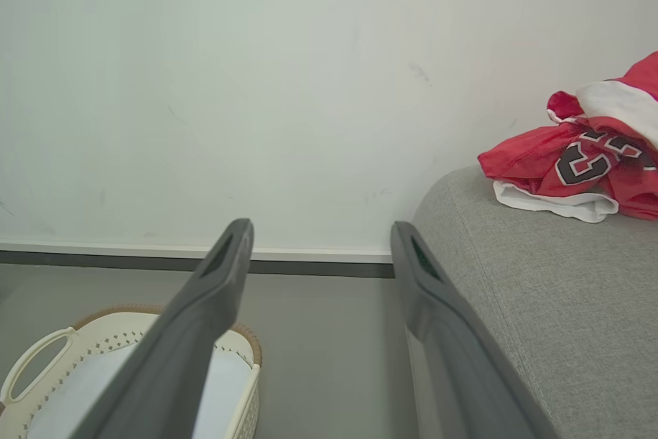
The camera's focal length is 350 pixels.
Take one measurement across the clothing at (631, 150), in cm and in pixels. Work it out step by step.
Physical size ≈ 13.3 cm
Edges: (629, 69), (633, 217)
Size in pixels = √((633 − 629)² + (217 − 69)²) = 148 px
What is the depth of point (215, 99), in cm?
60.5
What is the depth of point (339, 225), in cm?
72.2
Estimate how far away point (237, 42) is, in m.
0.553
